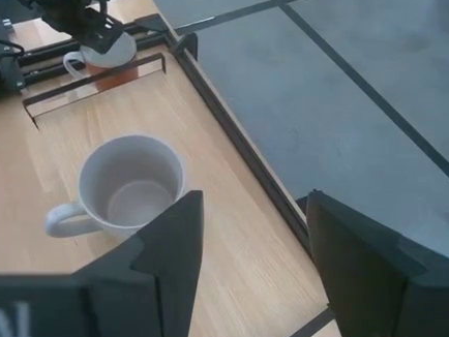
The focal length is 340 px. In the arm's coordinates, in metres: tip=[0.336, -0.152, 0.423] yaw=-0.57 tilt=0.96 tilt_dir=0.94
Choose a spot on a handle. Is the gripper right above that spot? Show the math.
Handle: at (61, 226)
Spot straight below the gripper: (206, 331)
Offset right in the picture ~ -0.142 m
Offset up in the picture ~ 0.077 m
Picture right, in the arm's axes = (cos(yaw), sin(yaw)) = (cos(-0.57), sin(-0.57)) = (0.842, -0.540)
Picture up, in the arm's axes = (-sin(yaw), cos(yaw)) = (0.540, 0.842)
Move = offset right * picture right + offset up * picture up = -0.142 * (0.842, -0.540) + 0.077 * (0.540, 0.842) = (-0.078, 0.142) m
Target = tip + move = (0.336, -0.152) + (-0.078, 0.142) = (0.258, -0.010) m
Distance to move = sqrt((-0.078)**2 + 0.142**2) = 0.162 m
Lined up (within 0.02 m)? 0.162 >= 0.02, so no
